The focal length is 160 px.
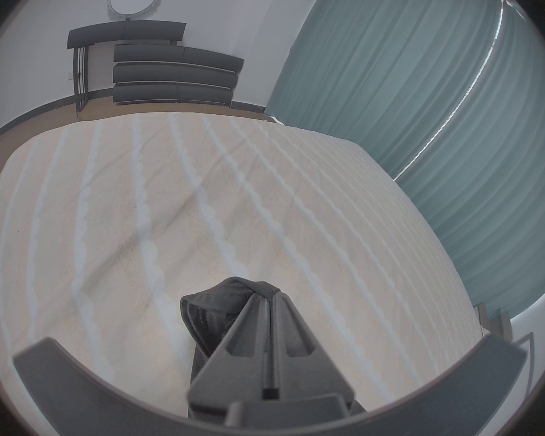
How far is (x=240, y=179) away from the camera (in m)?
0.247

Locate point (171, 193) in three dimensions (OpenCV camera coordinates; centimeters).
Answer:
(-12.8, -3.1, 18.0)

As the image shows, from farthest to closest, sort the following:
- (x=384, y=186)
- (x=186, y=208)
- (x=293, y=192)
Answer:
(x=384, y=186) → (x=293, y=192) → (x=186, y=208)

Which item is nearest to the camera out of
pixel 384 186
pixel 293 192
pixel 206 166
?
pixel 206 166

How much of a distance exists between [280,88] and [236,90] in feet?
1.764

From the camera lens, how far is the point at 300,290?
0.578ft

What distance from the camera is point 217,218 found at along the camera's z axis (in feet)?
0.618

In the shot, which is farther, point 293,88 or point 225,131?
point 293,88

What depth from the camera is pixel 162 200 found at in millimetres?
169

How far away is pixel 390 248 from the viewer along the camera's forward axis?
319 mm

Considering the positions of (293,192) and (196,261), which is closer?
(196,261)

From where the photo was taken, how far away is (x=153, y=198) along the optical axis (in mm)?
165

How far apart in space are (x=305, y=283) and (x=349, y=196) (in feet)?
0.902

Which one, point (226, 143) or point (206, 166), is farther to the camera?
point (226, 143)

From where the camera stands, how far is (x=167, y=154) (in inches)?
8.41

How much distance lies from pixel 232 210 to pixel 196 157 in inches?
4.71

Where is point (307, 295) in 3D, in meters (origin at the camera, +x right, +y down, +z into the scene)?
(0.042, 0.091, 0.176)

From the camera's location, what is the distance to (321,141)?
1.876 feet

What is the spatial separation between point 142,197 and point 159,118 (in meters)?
0.225

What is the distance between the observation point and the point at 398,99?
797 millimetres

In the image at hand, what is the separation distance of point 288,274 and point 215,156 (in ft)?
0.731

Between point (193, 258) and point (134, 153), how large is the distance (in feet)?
0.642

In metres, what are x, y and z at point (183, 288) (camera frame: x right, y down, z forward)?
(-0.082, 0.065, 0.129)
